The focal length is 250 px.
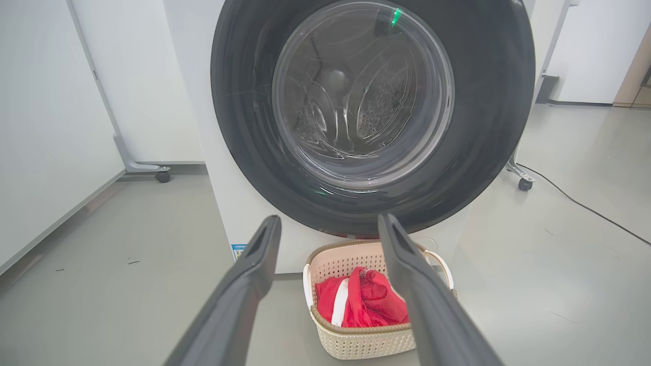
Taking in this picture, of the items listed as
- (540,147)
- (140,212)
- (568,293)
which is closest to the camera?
(568,293)

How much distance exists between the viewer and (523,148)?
1521mm

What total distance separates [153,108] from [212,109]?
0.794 m

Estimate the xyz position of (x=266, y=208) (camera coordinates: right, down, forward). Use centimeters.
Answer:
(-12.3, 6.2, 52.6)

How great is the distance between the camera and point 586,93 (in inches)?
104.55

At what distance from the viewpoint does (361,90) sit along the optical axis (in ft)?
1.510

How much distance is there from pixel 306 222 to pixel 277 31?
1.078 feet

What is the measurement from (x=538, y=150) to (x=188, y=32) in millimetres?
1886

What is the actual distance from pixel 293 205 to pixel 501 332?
1.714 ft

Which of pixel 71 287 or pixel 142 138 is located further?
pixel 142 138

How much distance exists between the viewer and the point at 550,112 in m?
2.448

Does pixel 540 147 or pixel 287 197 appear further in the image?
pixel 540 147

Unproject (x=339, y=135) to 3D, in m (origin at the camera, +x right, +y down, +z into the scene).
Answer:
(0.030, -0.086, 0.503)

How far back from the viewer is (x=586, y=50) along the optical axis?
243.1 cm

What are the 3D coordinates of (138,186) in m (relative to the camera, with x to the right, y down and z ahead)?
(-0.816, 0.035, 1.075)

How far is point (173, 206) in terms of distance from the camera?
0.946 m

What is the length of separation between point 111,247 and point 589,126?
3171 millimetres

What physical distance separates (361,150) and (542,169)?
1.286m

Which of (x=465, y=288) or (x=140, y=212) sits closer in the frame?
(x=465, y=288)

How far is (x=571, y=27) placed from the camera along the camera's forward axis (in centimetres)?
239.4

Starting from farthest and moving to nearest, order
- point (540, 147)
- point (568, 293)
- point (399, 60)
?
point (540, 147) > point (568, 293) > point (399, 60)

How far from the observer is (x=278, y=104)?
0.443 m

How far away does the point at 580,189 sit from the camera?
108.9 cm
